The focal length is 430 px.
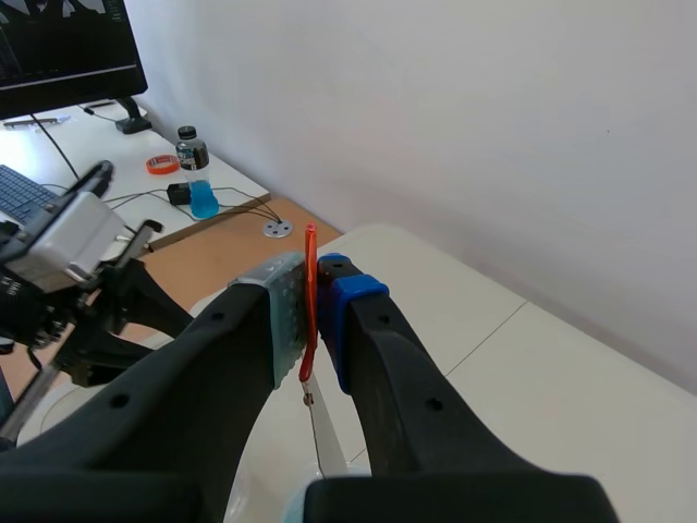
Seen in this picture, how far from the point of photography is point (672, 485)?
0.40m

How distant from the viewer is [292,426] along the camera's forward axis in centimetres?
43.6

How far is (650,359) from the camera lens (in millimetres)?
639

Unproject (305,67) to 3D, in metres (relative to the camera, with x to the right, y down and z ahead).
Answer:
(-0.103, -0.401, 0.888)

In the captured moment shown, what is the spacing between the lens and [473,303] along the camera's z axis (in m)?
0.58

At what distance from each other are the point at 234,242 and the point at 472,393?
0.71 m

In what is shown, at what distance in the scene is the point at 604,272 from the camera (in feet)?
2.07

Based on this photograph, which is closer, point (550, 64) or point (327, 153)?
point (550, 64)

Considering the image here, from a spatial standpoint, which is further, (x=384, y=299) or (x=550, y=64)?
(x=550, y=64)

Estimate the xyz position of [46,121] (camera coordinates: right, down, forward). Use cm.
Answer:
(-110.4, -49.1, 150.4)

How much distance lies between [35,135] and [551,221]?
5.309ft

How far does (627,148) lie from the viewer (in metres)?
0.54

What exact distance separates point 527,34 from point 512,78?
0.194ft

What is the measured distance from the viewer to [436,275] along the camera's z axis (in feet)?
2.03

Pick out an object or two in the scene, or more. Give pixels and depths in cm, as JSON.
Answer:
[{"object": "small bottle", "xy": [199, 170], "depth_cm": 101.7}]

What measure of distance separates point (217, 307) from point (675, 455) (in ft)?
1.70

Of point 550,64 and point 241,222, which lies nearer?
point 550,64

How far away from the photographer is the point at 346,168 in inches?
37.04
